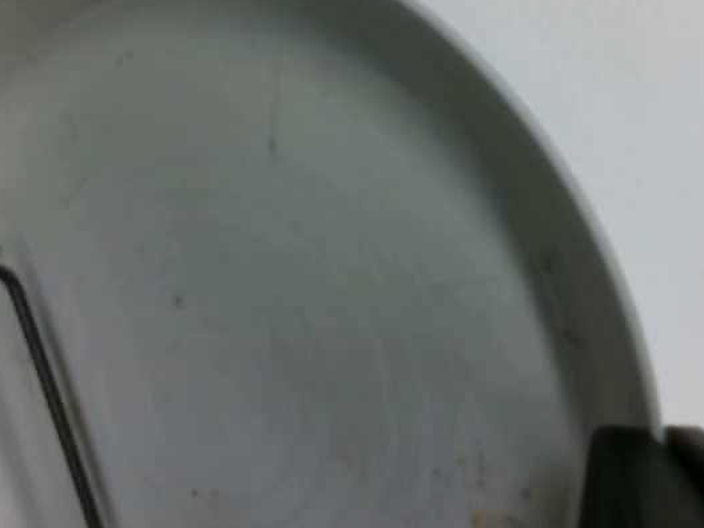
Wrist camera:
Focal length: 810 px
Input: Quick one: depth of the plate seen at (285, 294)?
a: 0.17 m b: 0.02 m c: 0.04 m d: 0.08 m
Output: a: 0.17 m
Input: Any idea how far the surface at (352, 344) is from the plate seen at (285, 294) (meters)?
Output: 0.02 m.
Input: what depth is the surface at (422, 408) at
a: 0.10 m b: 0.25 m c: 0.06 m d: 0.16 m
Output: d: 0.16 m
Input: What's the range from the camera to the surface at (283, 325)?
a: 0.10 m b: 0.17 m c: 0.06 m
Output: b: 0.17 m
